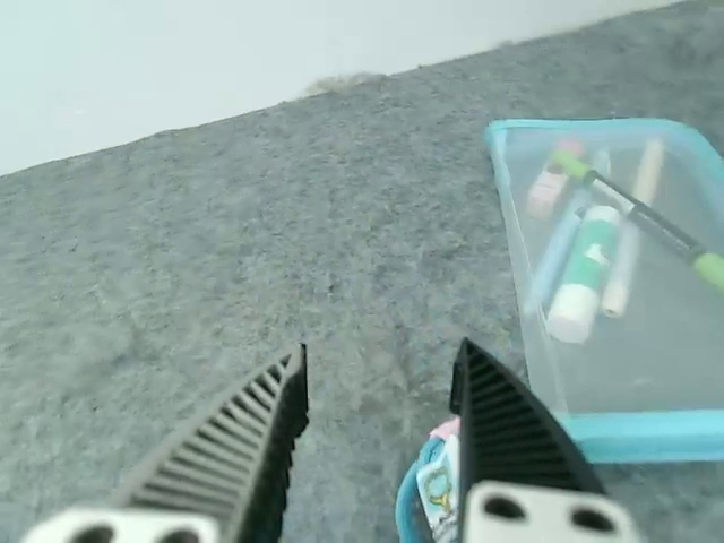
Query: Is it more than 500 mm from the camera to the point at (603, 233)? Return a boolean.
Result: False
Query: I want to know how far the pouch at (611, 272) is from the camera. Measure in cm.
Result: 25.0 cm from the camera.
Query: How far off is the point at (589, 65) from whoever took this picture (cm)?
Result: Roughly 34.4 cm.
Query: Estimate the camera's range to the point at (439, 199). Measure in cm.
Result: Close to 29.4 cm.
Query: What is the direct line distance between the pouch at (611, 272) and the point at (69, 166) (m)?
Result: Close to 0.368 m.
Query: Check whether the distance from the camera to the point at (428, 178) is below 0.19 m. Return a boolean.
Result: False
